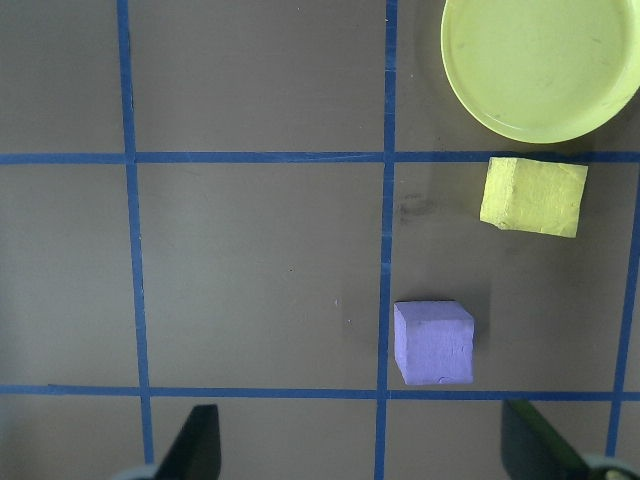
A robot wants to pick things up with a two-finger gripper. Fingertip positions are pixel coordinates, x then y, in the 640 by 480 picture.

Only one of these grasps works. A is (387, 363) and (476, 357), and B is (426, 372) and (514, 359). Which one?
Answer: A

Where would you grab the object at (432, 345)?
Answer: [[388, 341], [474, 338]]

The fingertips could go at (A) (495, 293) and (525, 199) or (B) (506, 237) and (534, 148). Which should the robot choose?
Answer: B

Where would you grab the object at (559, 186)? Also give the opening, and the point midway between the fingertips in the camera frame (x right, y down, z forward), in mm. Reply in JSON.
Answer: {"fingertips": [[526, 236], [544, 152]], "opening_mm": 75, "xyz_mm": [185, -39, 405]}

